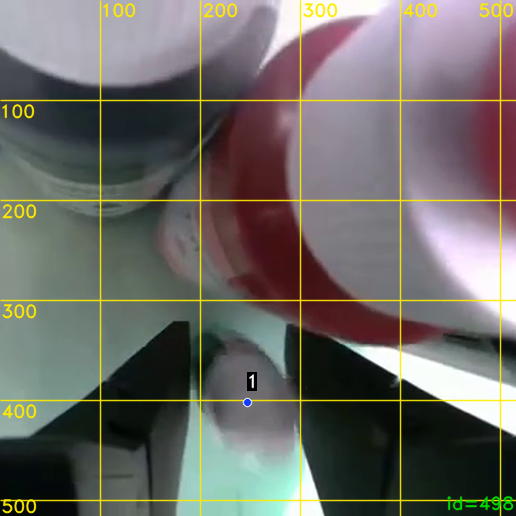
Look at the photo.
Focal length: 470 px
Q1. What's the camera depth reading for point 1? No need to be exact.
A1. roughly 4 in

